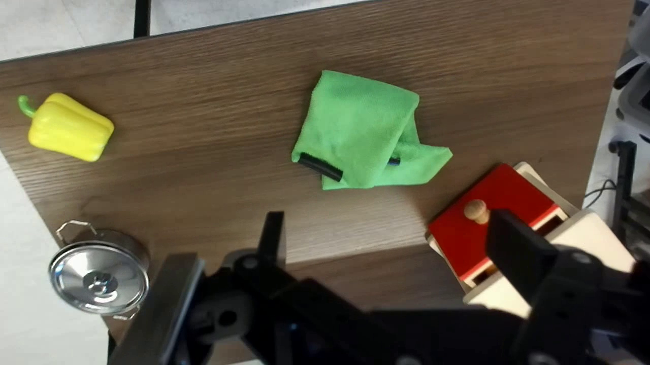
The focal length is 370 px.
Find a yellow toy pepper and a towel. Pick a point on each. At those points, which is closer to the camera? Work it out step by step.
Yellow toy pepper: at (71, 131), depth ≈ 33.3 cm
Towel: at (359, 132), depth ≈ 36.8 cm
Compare the depths: 33.3 < 36.8
Closer: yellow toy pepper
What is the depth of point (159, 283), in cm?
10.5
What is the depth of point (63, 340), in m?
1.47
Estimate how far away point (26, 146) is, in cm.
36.8
